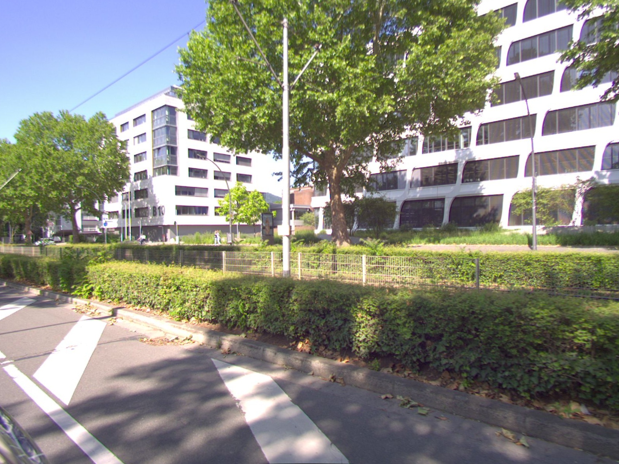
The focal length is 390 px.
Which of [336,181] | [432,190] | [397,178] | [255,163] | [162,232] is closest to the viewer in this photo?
[336,181]

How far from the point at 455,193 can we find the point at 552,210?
12.4 meters

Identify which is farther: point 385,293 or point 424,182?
point 424,182

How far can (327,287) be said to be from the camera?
35.5 feet

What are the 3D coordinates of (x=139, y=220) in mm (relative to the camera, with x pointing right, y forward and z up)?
(-31512, 71686, 2024)

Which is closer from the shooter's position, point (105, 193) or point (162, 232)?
point (105, 193)

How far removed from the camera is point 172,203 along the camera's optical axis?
65247 mm

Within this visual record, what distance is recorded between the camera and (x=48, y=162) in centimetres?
5538

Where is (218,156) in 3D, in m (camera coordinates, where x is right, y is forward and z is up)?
(-17.08, 72.32, 13.87)

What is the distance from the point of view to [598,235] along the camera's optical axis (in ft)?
71.0

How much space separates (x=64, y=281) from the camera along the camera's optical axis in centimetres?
1039

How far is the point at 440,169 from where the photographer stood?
41644 mm

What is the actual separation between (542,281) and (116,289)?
32.1 ft

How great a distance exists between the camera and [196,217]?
69113 mm

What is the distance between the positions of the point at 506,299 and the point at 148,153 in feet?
231

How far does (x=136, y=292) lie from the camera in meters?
7.60

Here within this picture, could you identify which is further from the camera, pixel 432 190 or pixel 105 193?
pixel 105 193

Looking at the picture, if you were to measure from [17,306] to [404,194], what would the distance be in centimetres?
3940

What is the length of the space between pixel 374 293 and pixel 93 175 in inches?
2292

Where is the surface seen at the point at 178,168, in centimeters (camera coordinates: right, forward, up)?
(-2247, 6611, 1069)

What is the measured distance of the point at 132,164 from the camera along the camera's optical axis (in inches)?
2854

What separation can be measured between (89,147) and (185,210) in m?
17.3

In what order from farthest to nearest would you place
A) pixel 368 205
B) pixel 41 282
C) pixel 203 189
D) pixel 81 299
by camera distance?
pixel 203 189
pixel 368 205
pixel 41 282
pixel 81 299
